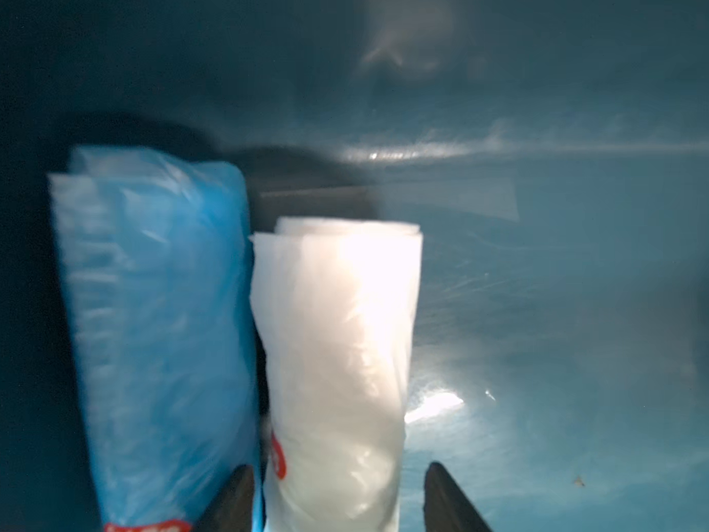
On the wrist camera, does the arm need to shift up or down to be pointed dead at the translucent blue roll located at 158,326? up
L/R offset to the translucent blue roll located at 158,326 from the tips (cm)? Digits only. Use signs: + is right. -3.6
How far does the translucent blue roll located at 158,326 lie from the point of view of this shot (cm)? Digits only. 7.0
